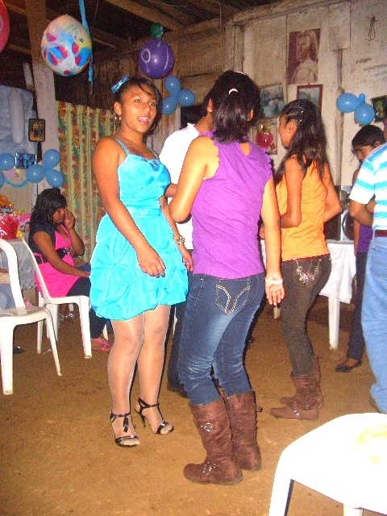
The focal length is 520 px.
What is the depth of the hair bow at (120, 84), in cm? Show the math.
Endpoints: (127, 75), (111, 92)
Real size ≈ 9.8 cm
Apparent size = √((127 − 111)² + (92 − 75)²) = 23 px
Distance from the camera = focal length × real size / apparent size = 520 × 9.8 / 23 = 221.6 cm
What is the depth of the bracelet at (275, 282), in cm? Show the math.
Endpoints: (265, 281), (282, 282)
Real size ≈ 6.8 cm
Apparent size = √((282 − 265)² + (282 − 281)²) = 17 px
Distance from the camera = focal length × real size / apparent size = 520 × 6.8 / 17 = 208.0 cm
